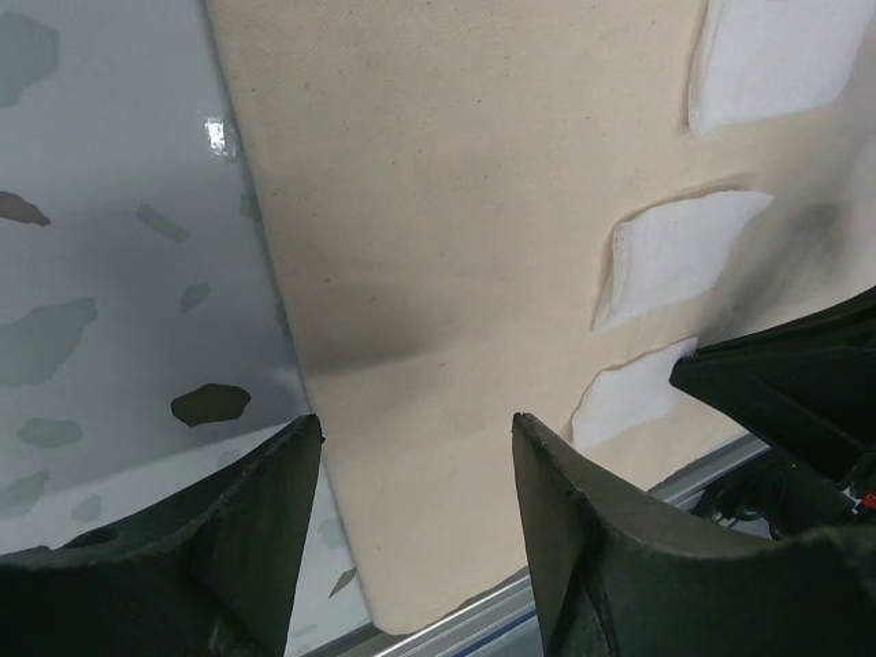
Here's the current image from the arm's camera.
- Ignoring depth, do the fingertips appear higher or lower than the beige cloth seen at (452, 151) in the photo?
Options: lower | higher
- lower
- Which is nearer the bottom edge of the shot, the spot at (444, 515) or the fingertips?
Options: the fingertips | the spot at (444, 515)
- the spot at (444, 515)
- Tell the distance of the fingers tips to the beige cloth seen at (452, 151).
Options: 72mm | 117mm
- 72mm
